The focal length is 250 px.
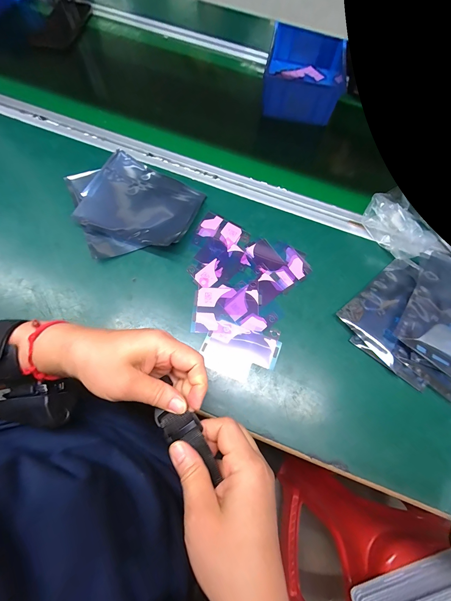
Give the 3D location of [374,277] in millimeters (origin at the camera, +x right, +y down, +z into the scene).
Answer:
(200, -31, 334)

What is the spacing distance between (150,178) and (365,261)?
12.99 inches

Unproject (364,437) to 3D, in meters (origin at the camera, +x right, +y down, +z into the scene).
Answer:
(0.149, 0.148, 0.267)

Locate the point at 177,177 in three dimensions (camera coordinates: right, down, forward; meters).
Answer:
(-0.072, -0.183, 0.371)

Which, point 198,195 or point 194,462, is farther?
point 198,195

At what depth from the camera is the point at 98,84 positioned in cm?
62.0

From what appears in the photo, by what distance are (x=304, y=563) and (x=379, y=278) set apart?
999 millimetres

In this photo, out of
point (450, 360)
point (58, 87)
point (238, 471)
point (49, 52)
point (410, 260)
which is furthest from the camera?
point (58, 87)

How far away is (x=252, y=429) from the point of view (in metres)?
0.262

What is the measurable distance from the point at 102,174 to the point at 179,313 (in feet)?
0.759

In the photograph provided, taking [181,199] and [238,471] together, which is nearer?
[238,471]

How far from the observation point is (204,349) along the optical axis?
0.291 meters

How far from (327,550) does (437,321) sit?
90.5cm

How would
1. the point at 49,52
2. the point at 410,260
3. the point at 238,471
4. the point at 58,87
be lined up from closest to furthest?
the point at 238,471 → the point at 410,260 → the point at 49,52 → the point at 58,87

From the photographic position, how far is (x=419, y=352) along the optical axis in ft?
0.927

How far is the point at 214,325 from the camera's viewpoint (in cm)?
29.9

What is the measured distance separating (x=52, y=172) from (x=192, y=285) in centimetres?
26.9

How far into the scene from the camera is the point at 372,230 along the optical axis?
35.8cm

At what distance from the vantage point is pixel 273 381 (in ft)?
0.929

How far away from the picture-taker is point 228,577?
0.146 meters

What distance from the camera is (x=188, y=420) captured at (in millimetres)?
218

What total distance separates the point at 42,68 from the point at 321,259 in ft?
2.391

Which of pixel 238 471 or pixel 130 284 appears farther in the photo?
pixel 130 284
